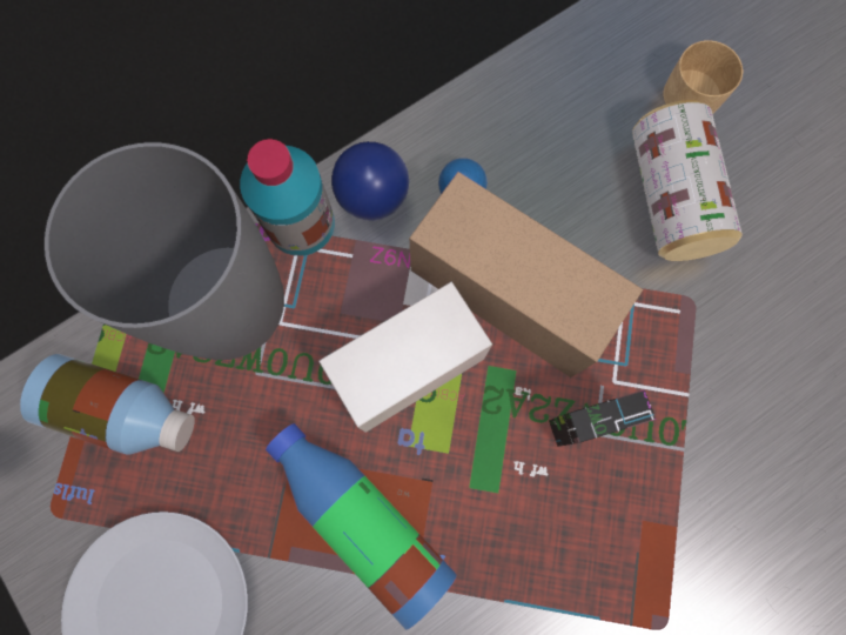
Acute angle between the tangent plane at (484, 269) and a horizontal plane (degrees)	0
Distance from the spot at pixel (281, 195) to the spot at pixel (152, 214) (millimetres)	102
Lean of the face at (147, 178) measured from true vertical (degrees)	1
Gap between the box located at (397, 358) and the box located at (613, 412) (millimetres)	74
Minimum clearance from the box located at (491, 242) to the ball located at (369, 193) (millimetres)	35
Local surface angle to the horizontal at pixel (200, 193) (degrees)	88
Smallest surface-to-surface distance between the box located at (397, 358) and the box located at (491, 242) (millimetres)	6
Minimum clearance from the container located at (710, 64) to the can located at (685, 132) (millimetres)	12
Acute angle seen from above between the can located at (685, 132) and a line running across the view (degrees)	83
